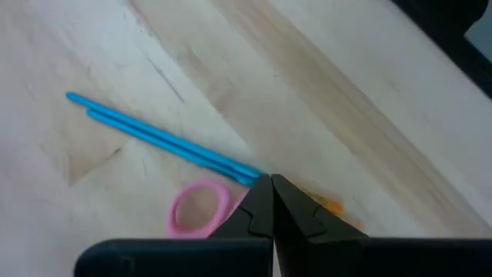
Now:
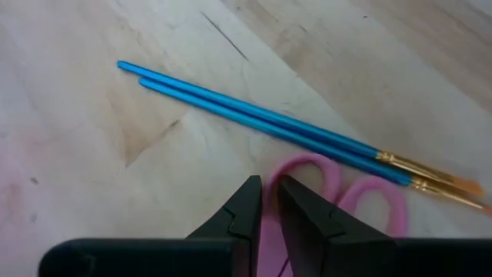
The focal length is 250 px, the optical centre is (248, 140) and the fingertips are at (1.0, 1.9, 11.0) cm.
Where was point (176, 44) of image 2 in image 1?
[123, 82]
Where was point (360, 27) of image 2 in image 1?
[270, 83]
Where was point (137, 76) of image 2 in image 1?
[86, 108]
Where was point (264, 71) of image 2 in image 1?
[197, 112]
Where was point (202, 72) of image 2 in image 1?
[145, 109]
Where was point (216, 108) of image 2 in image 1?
[154, 140]
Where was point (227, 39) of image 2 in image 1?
[167, 83]
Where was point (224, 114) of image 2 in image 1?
[161, 146]
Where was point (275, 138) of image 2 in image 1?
[202, 167]
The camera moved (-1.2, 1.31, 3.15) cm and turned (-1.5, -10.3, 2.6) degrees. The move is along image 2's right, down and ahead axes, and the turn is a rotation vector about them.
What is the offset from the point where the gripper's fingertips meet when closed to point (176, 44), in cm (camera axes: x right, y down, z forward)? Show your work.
In image 1: (123, 82)
Lens distortion: small
Corrected for the turn = (123, 82) rotated by (1.5, 10.3, -2.6) degrees = (172, 84)
Parallax in y = 84 − 44 = 40 px
Pixels from centre = 84 − 140 = -56 px
Depth = (focal length × move down − pixels from centre × move ahead) / parallax = (250 × 1.31 − (-56) × 3.15) / 40 = (327.5 − (-176.4)) / 40 = 503.9 / 40 = 12.6 cm
Right of the camera = (x − centre x) × depth / focal length = (176 − 248) × 12.6 / 250 = -3.6 cm
Down from the camera = (y − centre y) × depth / focal length = (44 − 140) × 12.6 / 250 = -4.8 cm
From the fingertips = (right, down, depth) − fingertips = (-3.6, -4.8, 12.6) − (1.0, 1.9, 11.0) = (-4.6, -6.7, 1.6) cm
If I closed now, would that point be between the fingertips? no
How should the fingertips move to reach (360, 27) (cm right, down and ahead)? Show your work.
In image 1: (270, 83)
Lens distortion: small
Corrected for the turn = (270, 83) rotated by (1.5, 10.3, -2.6) degrees = (314, 72)
Parallax in x = 314 − 360 = -46 px
Pixels from centre = 314 − 248 = 66 px
Depth = (focal length × move right − pixels from centre × move ahead) / parallax = (250 × (-1.2) − 66 × 3.15) / (-46) = (-300 − 207.9) / (-46) = -507.9 / (-46) = 11.0 cm
Right of the camera = (x − centre x) × depth / focal length = (360 − 248) × 11.0 / 250 = 4.9 cm
Down from the camera = (y − centre y) × depth / focal length = (27 − 140) × 11.0 / 250 = -5.0 cm
From the fingertips = (right, down, depth) − fingertips = (4.9, -5.0, 11.0) − (1.0, 1.9, 11.0) = (3.9, -6.9, 0.0) cm
If I closed now, would that point be between the fingertips? no
